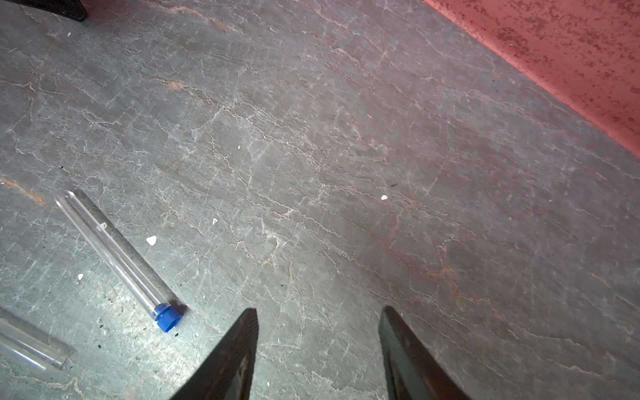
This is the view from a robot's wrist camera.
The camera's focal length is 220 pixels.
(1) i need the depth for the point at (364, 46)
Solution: It's roughly 30.9 cm from the lens.
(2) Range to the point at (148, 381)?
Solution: Maybe 18.9 cm.
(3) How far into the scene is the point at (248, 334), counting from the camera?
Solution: Looks like 8.3 cm.
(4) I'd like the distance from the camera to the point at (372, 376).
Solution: Somewhere near 20.6 cm.
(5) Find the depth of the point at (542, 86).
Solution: Close to 32.1 cm.
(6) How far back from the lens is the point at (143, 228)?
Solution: About 22.1 cm from the camera.
